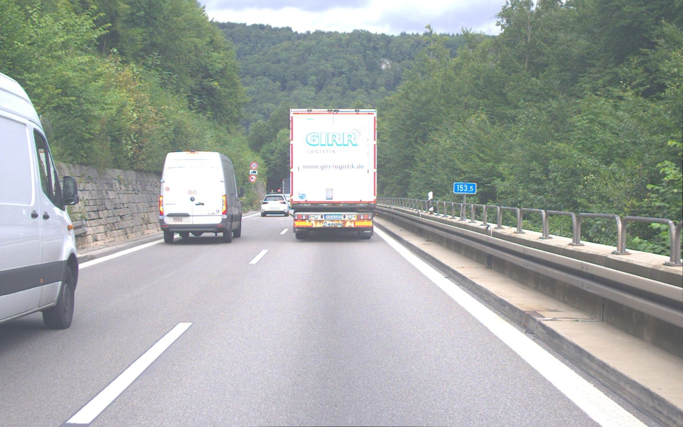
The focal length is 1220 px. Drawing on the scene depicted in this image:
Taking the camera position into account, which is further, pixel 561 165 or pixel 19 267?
pixel 561 165

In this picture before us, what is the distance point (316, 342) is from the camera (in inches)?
480

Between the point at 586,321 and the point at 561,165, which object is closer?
the point at 586,321

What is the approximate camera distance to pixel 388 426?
7.97 meters

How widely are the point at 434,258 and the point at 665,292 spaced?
16461mm

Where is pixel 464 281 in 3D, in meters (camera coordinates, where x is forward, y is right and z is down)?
(20.03, 2.05, 1.19)

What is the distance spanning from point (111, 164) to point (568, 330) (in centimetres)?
2652

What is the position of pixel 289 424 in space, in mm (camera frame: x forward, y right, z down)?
(7940, -323, 1395)

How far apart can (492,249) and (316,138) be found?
13793 mm

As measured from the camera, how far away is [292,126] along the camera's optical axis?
113 ft

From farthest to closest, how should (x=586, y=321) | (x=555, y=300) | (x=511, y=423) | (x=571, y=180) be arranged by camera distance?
1. (x=571, y=180)
2. (x=555, y=300)
3. (x=586, y=321)
4. (x=511, y=423)

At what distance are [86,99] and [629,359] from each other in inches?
1042

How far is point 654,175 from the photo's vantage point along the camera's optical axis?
3099cm

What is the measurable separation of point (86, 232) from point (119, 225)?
626cm

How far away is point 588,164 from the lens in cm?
3826

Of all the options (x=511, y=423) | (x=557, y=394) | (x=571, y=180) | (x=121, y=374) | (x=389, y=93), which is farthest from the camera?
(x=571, y=180)

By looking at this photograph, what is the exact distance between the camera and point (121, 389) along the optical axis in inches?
366

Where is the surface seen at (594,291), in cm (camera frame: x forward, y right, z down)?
(1354, 284, 91)

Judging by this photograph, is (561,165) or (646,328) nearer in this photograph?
(646,328)

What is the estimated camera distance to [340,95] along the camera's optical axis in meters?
34.9

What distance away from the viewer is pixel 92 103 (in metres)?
34.1

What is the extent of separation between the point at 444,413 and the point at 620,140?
1222 inches

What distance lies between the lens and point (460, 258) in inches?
960
